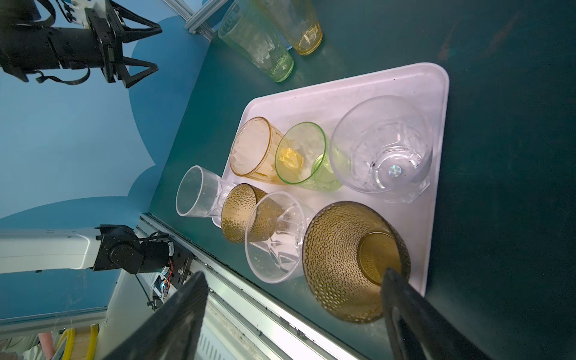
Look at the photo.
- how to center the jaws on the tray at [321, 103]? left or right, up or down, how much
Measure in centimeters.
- 5.7 centimeters right and 2.1 centimeters up, then it's aligned.
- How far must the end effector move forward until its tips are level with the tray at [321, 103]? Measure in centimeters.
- The tray at [321, 103]: 29.4 centimeters.
